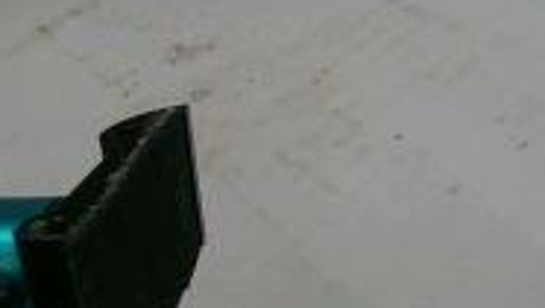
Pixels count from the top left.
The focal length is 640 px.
Q1. Does the camera see the surface at (399, 27) at a greater distance than the surface at (54, 221)?
A1. Yes

Q2. So is the surface at (227, 68) further from the camera than 15 cm, would you say?
A2. Yes

Q3. At what distance from the camera does the surface at (508, 148) appear? Reply in plain English.
A3. Depth: 21.5 cm.

